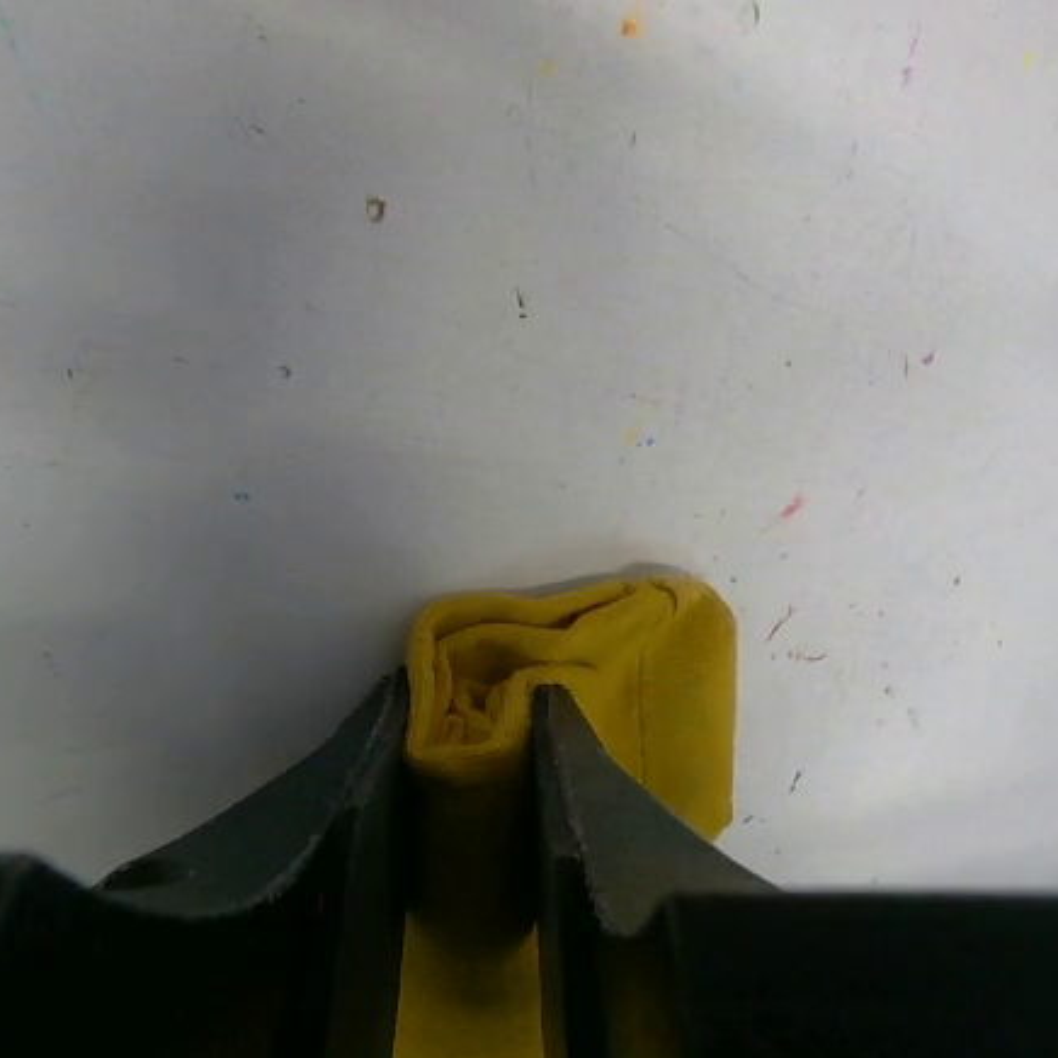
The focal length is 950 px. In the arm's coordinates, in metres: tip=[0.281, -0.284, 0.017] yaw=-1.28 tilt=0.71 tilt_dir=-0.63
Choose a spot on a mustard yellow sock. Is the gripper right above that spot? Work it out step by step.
Mustard yellow sock: at (641, 649)
Spot straight below the gripper: (447, 674)
Error right in the picture ≈ 0.036 m
Error up in the picture ≈ -0.002 m
Picture right, in the arm's axes = (cos(yaw), sin(yaw)) = (cos(-1.28), sin(-1.28)) = (0.287, -0.958)
Picture up, in the arm's axes = (-sin(yaw), cos(yaw)) = (0.958, 0.287)
Move = error right × picture right + error up × picture up = 0.036 × (0.287, -0.958) + (-0.002) × (0.958, 0.287) = (0.008, -0.035) m
New position = tip + move = (0.281, -0.284) + (0.008, -0.035) = (0.289, -0.319) m
Distance to move = √(0.008² + (-0.035)²) = 0.036 m
Lined up (within 0.02 m)? 0.036 ≥ 0.02, so no
